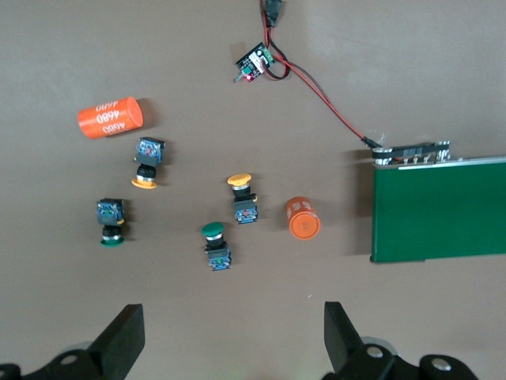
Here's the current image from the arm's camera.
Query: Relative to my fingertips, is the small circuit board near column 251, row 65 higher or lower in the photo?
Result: Higher.
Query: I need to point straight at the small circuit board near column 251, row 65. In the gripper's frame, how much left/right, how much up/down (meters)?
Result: Right by 0.004 meters and up by 0.227 meters.
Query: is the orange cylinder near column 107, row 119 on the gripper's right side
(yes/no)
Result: No.
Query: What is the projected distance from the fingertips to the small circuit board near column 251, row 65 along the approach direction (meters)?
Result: Approximately 0.314 meters.
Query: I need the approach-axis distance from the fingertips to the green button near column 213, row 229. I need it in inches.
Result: Approximately 13.8 inches.
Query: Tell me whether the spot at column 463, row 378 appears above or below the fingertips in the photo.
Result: Below.
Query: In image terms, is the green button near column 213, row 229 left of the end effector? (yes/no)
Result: Yes.
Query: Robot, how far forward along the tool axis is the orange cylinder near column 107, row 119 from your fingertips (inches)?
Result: Approximately 11.5 inches.
